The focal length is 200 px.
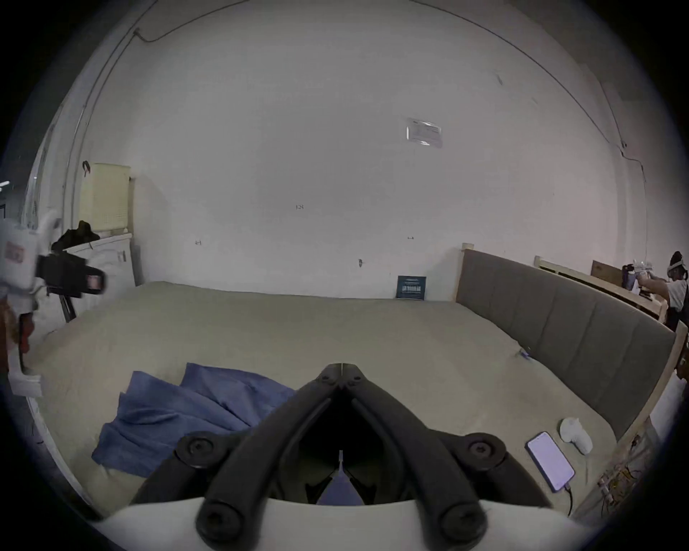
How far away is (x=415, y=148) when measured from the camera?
0.954 metres

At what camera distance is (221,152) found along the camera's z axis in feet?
2.946

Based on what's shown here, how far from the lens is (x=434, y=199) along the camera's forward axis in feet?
3.379

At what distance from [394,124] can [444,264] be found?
0.861m

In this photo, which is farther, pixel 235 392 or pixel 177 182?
pixel 177 182

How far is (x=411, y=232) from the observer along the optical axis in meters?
1.070

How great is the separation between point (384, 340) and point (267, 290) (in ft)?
2.435

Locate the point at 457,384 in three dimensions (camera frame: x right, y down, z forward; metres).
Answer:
(0.297, 0.285, 0.434)

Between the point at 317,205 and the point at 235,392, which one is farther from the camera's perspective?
the point at 317,205

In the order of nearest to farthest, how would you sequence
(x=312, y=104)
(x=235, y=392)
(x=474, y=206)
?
(x=235, y=392) → (x=312, y=104) → (x=474, y=206)

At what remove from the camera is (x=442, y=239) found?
3.565 feet

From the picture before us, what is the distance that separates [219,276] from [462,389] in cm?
127.6

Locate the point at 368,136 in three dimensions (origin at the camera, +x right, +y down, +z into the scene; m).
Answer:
(0.129, -0.749, 0.930)

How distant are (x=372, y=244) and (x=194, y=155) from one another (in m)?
1.225

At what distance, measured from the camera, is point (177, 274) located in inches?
41.45

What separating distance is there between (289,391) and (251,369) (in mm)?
153

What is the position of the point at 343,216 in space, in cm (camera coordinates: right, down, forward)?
(-0.8, -31.2, 103.4)

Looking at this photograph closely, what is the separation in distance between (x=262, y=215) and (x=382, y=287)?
775 millimetres

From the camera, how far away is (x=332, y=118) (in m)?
0.894

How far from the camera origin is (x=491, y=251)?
111.8 centimetres

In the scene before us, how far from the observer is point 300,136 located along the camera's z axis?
35.87 inches

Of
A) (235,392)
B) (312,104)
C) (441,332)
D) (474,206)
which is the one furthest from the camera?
(474,206)

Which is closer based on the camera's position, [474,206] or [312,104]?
[312,104]
